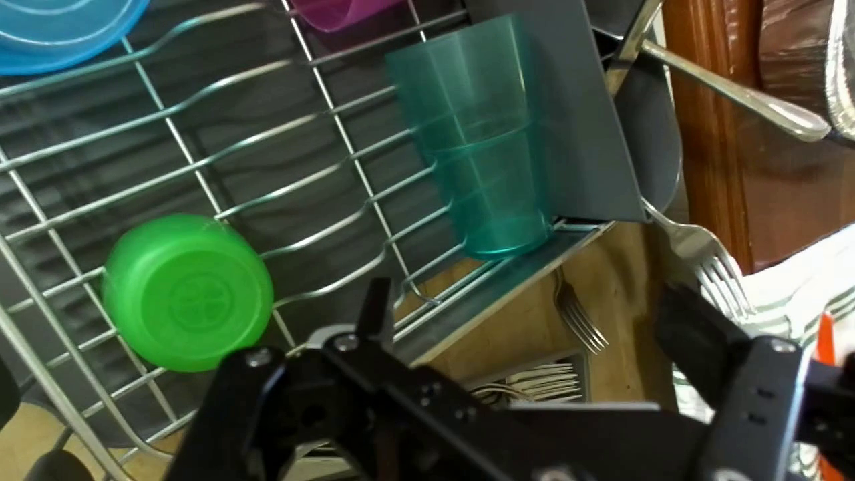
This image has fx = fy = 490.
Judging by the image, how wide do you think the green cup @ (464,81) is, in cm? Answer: Close to 7.3 centimeters.
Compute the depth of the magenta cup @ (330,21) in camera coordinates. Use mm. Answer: Its depth is about 289 millimeters.
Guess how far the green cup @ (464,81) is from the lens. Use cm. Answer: I'd say 27.6 centimeters.
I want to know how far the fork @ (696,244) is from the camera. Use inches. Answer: It's 12.0 inches away.
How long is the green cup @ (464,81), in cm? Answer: My estimate is 13.8 centimeters.
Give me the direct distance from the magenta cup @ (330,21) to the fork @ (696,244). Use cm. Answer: Estimated: 26.0 centimeters.
